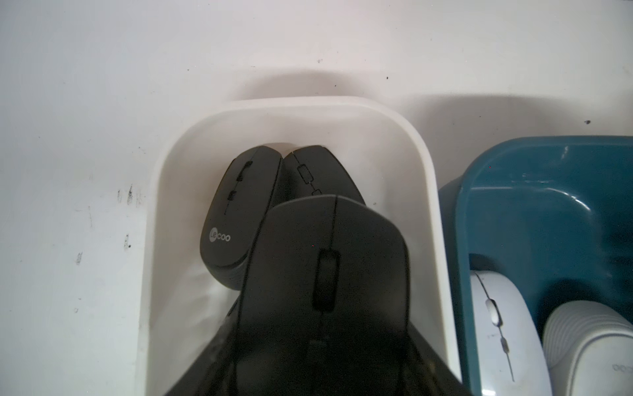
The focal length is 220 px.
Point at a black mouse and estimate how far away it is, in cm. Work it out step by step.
Position in the image: (325, 260)
Edge pixels: (240, 295), (408, 295)
Size in pixels = 408 - 240 = 168 px
Physical size ≈ 5.4 cm
Depth = focal length × physical size / size in pixels = 220 × 5.4 / 168 = 7.1 cm
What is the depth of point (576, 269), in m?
0.176
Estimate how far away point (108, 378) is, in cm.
17.1
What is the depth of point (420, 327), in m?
0.132
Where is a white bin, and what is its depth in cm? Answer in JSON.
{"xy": [428, 191], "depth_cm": 12.4}
